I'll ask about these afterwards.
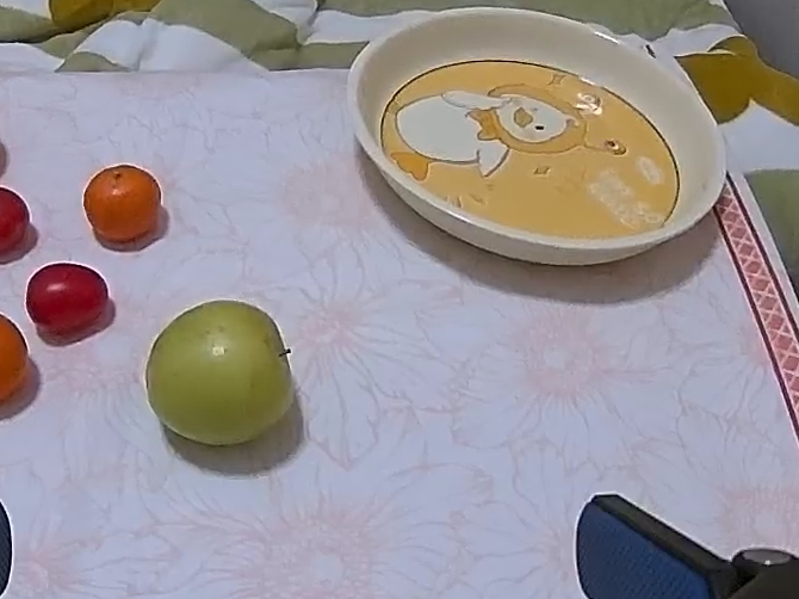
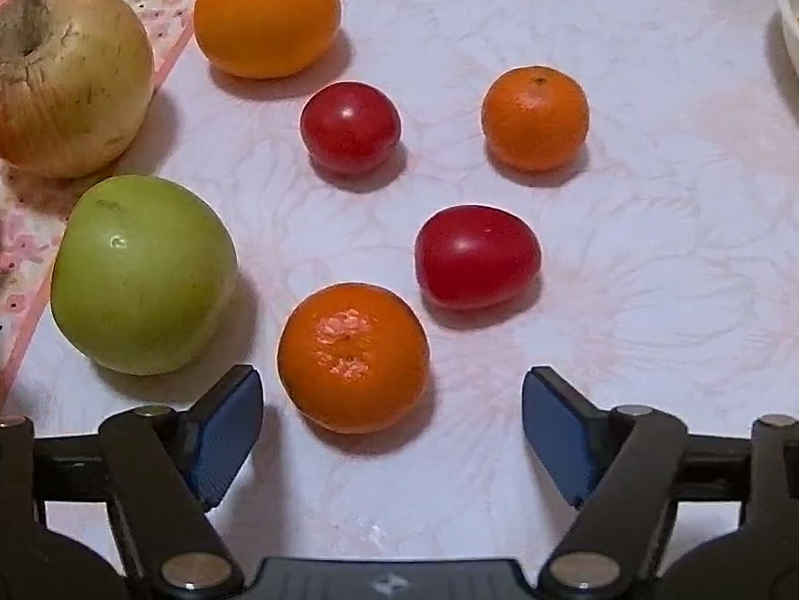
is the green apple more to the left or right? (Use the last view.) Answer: left
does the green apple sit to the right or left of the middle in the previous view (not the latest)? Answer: left
